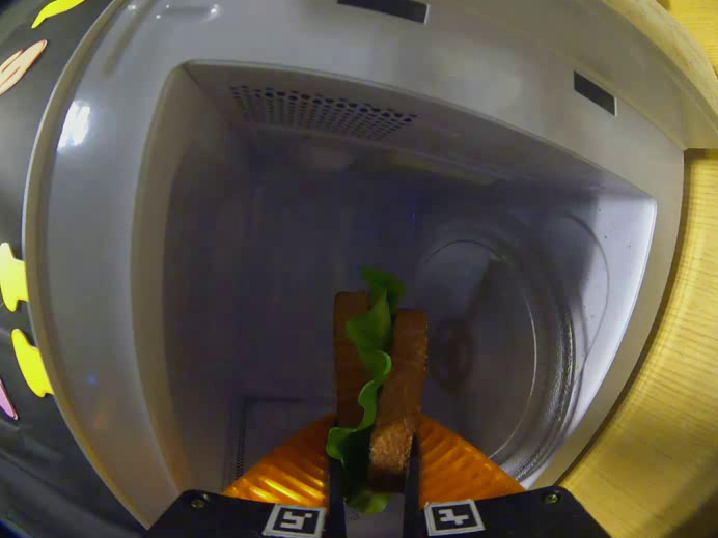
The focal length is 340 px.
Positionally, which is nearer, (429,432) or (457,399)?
(429,432)

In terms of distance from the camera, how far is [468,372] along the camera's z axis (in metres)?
0.220

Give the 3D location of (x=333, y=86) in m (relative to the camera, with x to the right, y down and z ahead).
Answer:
(-0.006, -0.048, 0.066)

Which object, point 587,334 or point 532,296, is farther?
point 532,296

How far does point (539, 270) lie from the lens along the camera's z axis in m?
0.169

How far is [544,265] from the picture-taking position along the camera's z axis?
6.52 inches

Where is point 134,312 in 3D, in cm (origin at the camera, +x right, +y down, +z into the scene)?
(-5.2, 1.1, 6.3)

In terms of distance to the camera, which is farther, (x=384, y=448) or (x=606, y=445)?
(x=606, y=445)

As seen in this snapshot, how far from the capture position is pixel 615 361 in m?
0.117

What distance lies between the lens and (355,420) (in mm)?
102

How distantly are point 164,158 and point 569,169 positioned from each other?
0.422ft

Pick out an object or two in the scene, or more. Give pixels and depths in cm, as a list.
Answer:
- microwave [117, 239]: 5.6 cm
- sandwich [377, 374]: 10.3 cm

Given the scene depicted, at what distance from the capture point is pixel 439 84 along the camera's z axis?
0.215 feet

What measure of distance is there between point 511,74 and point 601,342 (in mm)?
138

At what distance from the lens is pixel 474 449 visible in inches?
3.63

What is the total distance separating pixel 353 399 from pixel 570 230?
14.1 centimetres

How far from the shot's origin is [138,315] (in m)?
0.066

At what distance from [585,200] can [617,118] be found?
66 mm
